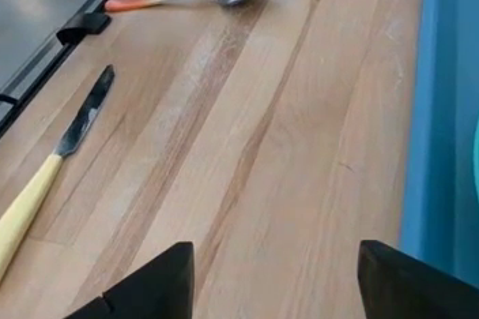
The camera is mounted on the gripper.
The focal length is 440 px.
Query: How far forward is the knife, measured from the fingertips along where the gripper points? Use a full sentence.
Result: Along where the gripper points, the separation between its tips and the knife is 6.8in.
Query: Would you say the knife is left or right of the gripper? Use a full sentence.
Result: The side of the gripper that the knife is on is the left.
